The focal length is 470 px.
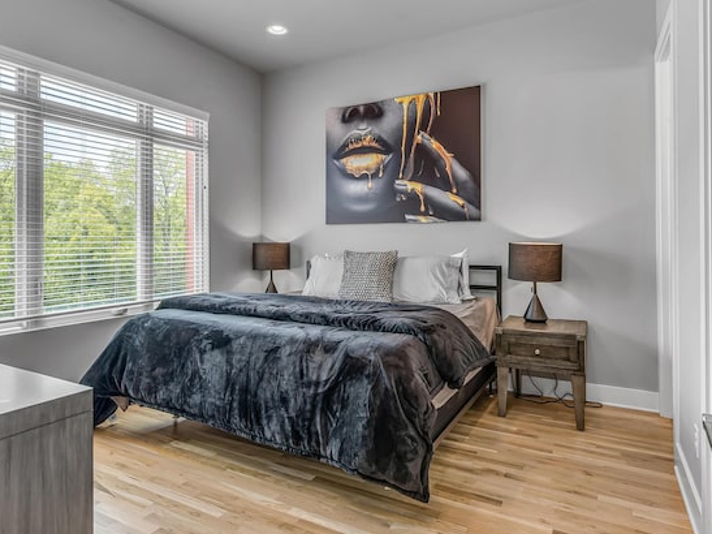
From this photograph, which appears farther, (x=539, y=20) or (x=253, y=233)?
(x=253, y=233)

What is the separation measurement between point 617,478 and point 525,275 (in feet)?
4.34

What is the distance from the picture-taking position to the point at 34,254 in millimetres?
2973

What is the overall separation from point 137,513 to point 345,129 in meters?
3.43

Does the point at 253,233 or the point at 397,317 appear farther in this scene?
the point at 253,233

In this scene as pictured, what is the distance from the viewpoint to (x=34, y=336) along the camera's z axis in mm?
2977

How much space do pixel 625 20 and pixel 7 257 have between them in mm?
4341

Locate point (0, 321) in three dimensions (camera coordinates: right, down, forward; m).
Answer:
(-2.15, 0.33, 2.81)

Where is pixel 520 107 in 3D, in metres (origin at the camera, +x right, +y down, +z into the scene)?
(1.25, -1.22, 3.65)

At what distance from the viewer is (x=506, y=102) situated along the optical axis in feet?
12.1

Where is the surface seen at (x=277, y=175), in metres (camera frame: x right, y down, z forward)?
(-0.80, -0.94, 4.81)

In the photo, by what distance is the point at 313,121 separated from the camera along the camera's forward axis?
4.59 m

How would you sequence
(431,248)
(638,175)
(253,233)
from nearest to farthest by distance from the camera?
(638,175), (431,248), (253,233)

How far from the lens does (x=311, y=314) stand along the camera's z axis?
2.58 metres

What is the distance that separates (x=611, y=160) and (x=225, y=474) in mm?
3191

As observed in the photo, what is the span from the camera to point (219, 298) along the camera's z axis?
3.06 metres

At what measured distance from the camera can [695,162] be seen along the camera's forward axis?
191 centimetres

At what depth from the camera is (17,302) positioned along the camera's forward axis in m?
2.90

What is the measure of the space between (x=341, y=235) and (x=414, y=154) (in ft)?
3.30

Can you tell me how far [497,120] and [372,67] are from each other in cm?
127

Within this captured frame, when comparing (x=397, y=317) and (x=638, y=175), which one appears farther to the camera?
(x=638, y=175)

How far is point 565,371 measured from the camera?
9.46ft

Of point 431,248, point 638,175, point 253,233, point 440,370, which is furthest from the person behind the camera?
point 253,233
